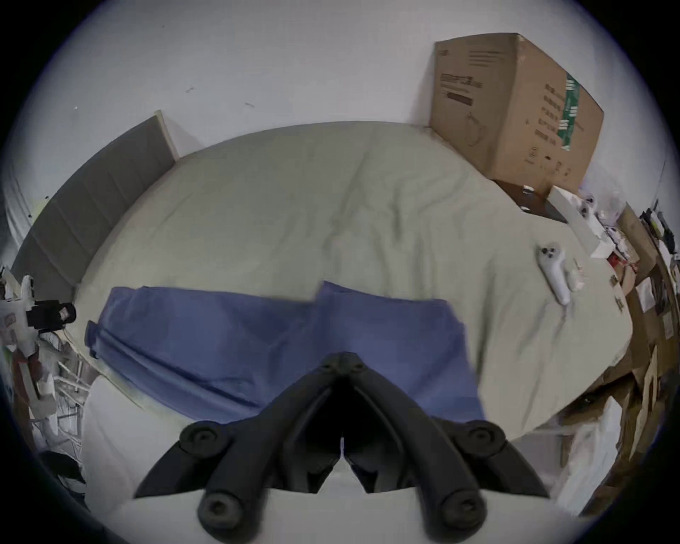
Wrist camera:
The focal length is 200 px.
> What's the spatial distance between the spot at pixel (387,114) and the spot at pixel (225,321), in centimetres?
109.2 cm
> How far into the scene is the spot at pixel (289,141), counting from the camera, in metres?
0.635 m
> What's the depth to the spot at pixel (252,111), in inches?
29.4 in
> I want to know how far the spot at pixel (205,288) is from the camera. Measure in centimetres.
26.7 cm
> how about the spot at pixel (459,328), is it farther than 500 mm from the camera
no
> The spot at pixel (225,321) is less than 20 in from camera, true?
yes
